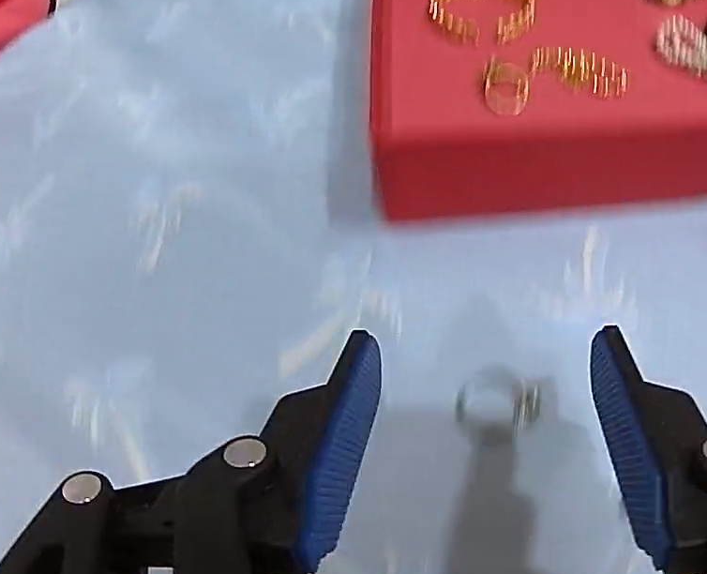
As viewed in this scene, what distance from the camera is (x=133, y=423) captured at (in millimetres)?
180

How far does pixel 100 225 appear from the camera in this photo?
0.243 m

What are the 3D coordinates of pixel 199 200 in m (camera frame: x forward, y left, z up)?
(0.243, 0.068, 0.035)

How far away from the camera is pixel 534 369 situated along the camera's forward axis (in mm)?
173

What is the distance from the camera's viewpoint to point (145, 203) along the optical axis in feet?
0.814

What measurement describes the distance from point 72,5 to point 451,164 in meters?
0.338

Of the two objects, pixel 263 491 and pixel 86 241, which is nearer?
pixel 263 491

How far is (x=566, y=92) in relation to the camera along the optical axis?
247 millimetres

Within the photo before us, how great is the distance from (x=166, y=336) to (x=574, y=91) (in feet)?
0.684

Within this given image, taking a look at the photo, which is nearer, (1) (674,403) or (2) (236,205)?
(1) (674,403)

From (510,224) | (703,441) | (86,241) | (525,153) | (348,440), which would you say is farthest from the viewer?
(86,241)

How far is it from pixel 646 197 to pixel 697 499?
16.0 centimetres

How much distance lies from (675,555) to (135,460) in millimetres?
157

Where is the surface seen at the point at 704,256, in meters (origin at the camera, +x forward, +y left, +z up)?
(0.186, -0.130, 0.008)

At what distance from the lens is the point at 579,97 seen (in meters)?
0.244

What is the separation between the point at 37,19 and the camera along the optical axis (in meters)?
0.363

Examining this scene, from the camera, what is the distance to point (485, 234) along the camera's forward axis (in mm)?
211

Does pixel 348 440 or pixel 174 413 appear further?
pixel 174 413

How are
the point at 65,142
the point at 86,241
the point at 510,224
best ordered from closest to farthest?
1. the point at 510,224
2. the point at 86,241
3. the point at 65,142

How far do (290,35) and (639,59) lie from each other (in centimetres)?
19.7

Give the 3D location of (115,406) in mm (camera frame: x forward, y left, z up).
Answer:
(185, 83, -43)

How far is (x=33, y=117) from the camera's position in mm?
309

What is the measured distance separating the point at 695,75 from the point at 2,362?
0.346 m
